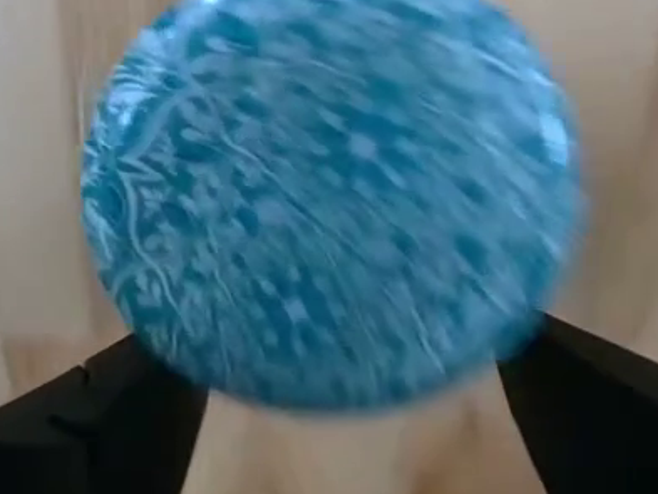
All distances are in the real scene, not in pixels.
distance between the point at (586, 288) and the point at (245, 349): 8.2 cm
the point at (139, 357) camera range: 7.6 cm
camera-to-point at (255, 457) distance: 14.3 cm
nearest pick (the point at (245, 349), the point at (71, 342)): The point at (245, 349)
